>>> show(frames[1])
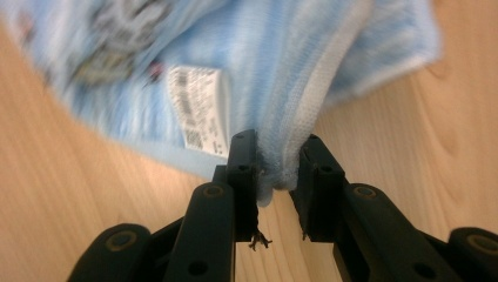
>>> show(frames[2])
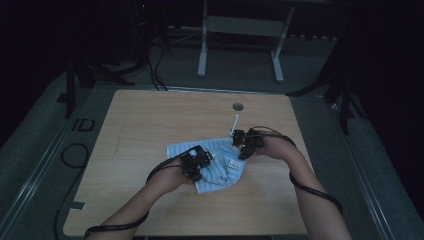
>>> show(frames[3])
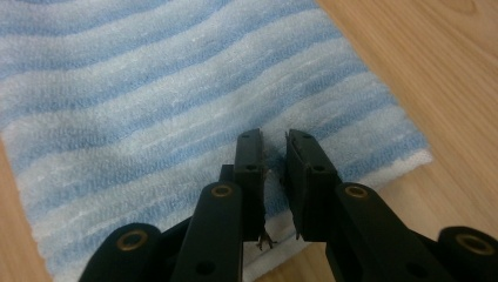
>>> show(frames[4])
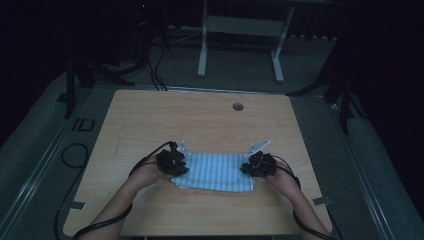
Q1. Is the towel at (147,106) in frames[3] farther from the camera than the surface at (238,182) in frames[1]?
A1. Yes

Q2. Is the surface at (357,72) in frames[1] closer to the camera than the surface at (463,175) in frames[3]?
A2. No

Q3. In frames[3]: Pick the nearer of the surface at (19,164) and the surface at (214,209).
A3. The surface at (214,209)

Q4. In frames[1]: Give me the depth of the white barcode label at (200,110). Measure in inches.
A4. 5.5 inches

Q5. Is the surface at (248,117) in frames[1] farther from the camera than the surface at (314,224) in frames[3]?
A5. Yes

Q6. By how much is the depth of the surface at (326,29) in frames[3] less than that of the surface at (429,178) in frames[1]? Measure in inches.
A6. 1.3 inches

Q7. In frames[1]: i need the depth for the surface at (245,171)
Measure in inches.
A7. 3.0 inches

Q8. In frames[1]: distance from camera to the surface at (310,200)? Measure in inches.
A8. 3.1 inches

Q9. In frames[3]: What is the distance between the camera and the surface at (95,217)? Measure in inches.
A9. 3.6 inches

